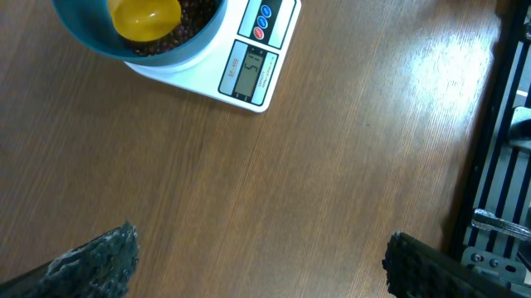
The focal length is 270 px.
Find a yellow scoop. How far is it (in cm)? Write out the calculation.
Location: (146, 19)
Endpoints: (112, 21), (180, 21)
Size in the image = 180 - 112 = 68 px
Physical size ~ 6.7 cm
Distance from the camera = focal length * physical size / size in the image = 270 * 6.7 / 68 = 26.6 cm
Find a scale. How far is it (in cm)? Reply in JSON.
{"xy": [231, 73], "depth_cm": 32.0}
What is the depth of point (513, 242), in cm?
30.2
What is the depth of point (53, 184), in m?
0.334
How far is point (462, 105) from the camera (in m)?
0.334
